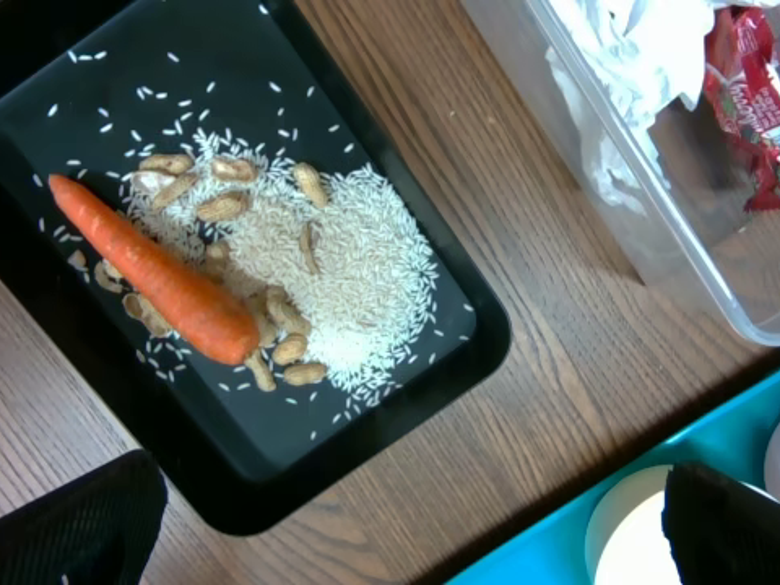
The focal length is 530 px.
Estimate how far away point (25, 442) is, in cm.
29.8
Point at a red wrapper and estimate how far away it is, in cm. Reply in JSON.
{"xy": [748, 86], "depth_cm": 25.3}
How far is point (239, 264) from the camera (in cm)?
28.5
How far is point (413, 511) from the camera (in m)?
0.320
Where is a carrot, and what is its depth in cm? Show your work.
Pixel: (210, 319)
Edges: (55, 199), (251, 352)
Size in the image = √((251 - 55)² + (352 - 199)²) = 249 px
Physical size ≈ 12.7 cm
Depth = focal length · physical size / size in the image = 530 · 12.7 / 249 = 27.0 cm
